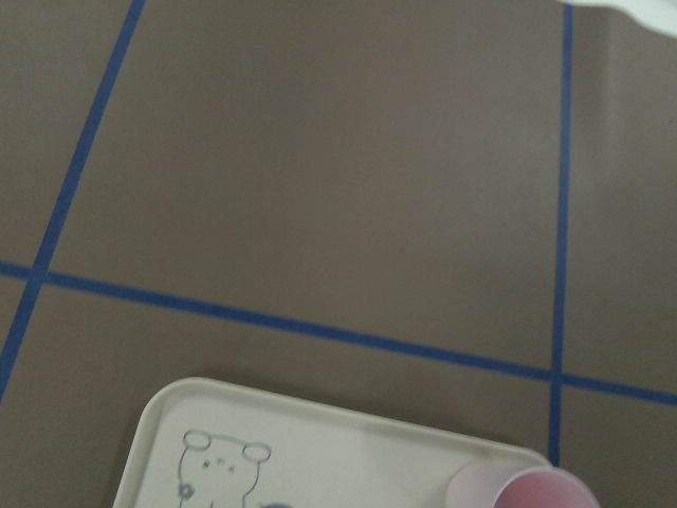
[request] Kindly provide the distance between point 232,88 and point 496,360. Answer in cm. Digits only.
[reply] 31.0
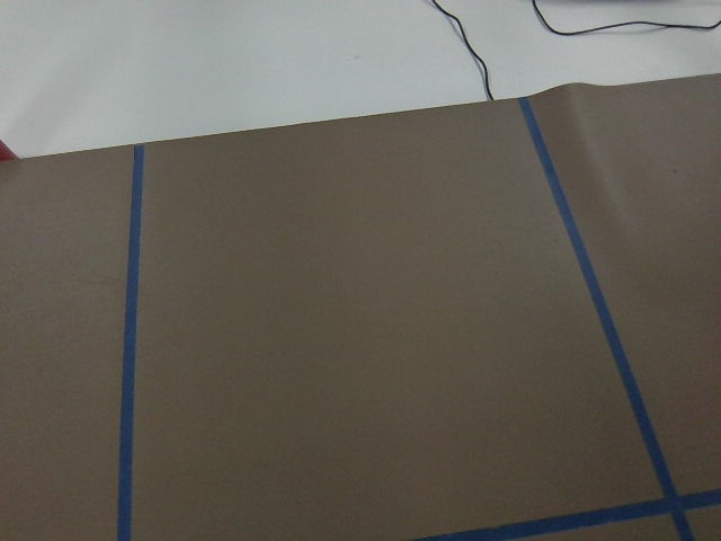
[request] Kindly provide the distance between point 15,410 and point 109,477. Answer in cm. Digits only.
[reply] 9.9
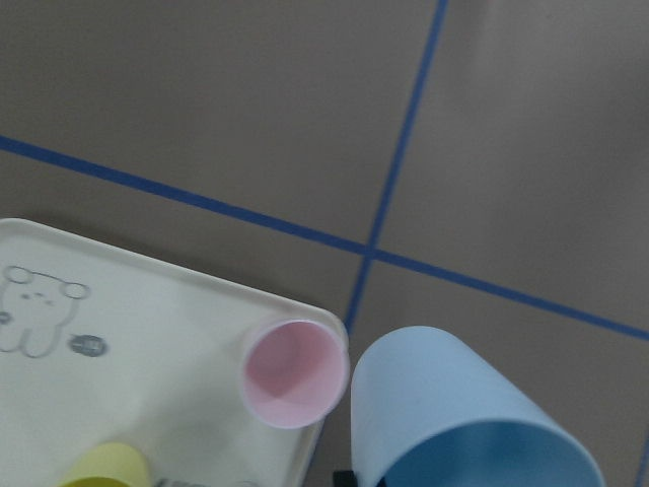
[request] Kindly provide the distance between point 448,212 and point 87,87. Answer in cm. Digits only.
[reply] 33.0
